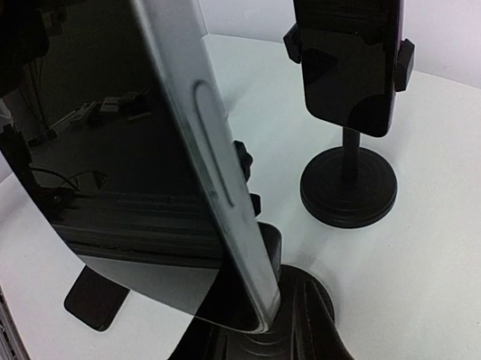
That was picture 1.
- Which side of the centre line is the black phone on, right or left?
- Left
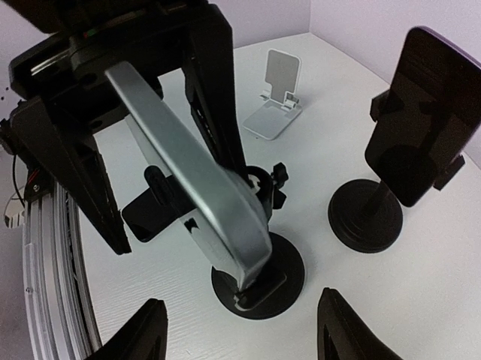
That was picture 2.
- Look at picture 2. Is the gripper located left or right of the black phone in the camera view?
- Left
